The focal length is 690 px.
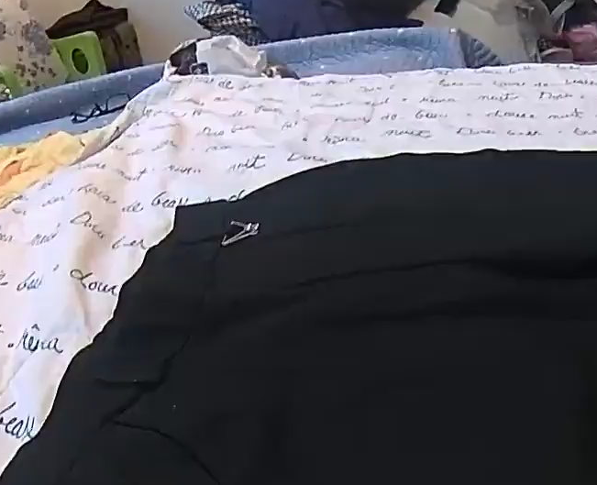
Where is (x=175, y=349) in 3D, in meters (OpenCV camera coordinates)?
(-0.067, 0.055, 0.363)

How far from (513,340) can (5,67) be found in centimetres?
231.9

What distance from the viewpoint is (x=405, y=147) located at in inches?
23.35

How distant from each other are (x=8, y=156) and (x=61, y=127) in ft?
0.815

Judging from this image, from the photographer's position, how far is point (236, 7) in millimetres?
2047

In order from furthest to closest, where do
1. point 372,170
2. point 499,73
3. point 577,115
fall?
point 499,73, point 577,115, point 372,170

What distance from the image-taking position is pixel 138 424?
30.7cm

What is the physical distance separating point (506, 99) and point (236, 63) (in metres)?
0.603

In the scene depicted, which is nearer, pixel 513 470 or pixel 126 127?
pixel 513 470

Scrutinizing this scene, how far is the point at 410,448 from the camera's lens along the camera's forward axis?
0.839 ft

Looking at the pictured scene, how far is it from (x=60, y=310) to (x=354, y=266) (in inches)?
7.65

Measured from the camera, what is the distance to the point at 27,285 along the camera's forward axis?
1.633 ft

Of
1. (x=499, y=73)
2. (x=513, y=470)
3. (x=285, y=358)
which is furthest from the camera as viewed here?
(x=499, y=73)

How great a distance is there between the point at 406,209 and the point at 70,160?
0.620 metres

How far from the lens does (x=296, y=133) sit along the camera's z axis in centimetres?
68.8

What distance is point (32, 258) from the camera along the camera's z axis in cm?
54.1

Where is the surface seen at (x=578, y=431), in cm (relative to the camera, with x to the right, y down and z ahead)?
(10.6, 7.1, 23.8)

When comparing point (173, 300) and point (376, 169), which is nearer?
point (173, 300)

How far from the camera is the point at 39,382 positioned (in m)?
0.373

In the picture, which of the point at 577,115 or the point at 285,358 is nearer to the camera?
the point at 285,358

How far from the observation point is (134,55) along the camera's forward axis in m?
2.874

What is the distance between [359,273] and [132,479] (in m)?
0.174

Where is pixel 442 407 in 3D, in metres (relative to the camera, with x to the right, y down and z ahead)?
(0.059, 0.068, 0.273)
